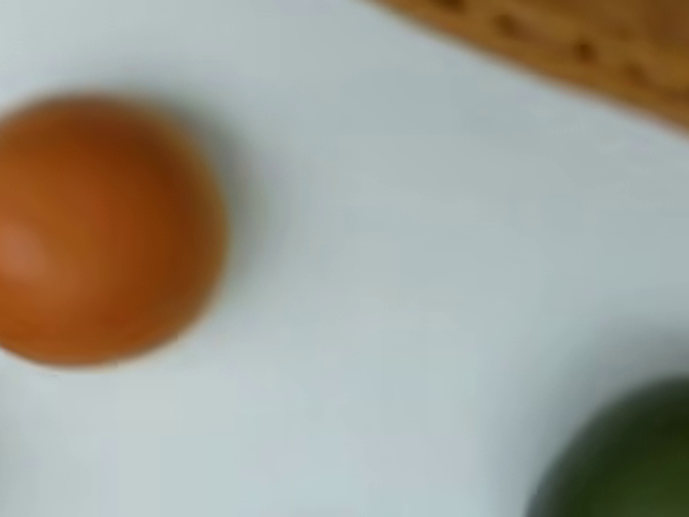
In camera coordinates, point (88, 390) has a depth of 0.30 metres.
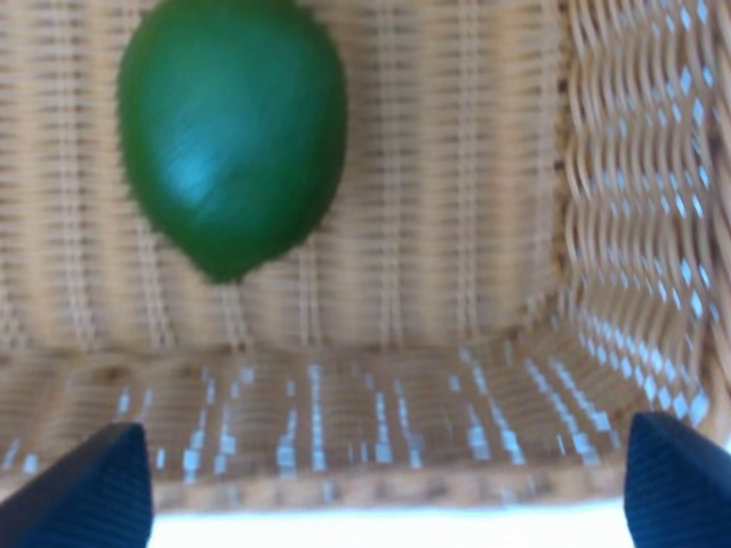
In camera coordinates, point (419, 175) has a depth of 0.23 metres.
